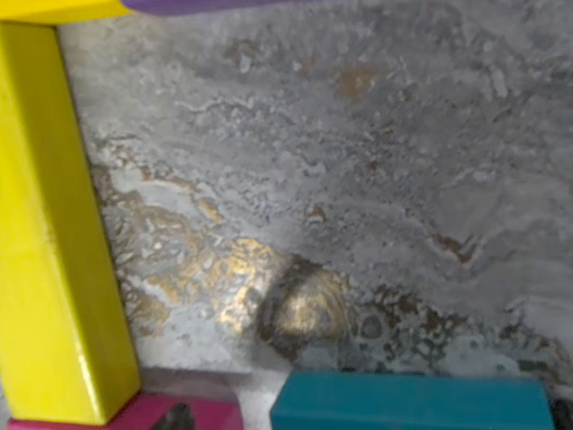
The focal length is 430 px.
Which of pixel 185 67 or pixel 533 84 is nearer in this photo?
pixel 533 84

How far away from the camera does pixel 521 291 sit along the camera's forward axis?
3.35 inches

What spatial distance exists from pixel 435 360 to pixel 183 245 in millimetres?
67

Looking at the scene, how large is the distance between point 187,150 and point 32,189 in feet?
0.109

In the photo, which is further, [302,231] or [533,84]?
[302,231]

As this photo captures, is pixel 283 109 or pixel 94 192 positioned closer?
pixel 283 109

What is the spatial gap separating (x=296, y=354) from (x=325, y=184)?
0.042m

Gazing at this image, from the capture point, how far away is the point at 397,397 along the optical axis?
0.304ft

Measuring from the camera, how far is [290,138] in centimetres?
9.6

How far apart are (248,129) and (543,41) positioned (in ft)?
0.209

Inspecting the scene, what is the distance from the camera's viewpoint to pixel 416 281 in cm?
9.4

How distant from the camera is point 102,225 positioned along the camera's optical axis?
12.3 cm

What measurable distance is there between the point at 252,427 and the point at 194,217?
0.056 metres

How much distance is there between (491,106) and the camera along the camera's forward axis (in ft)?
0.254

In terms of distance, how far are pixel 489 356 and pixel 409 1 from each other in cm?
7.3

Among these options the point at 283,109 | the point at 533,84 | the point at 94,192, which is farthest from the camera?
the point at 94,192

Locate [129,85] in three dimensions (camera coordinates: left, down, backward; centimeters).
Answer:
(3.5, -2.8, -10.8)

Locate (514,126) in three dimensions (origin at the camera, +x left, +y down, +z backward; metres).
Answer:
(-0.045, -0.016, -0.077)

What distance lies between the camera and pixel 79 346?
117 millimetres

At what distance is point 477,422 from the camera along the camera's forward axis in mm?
82

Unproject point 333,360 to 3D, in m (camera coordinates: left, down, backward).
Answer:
(-0.012, 0.033, -0.108)

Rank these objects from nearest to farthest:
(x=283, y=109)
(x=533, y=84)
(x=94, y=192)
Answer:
(x=533, y=84) → (x=283, y=109) → (x=94, y=192)

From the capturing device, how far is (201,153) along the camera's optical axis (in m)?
0.106
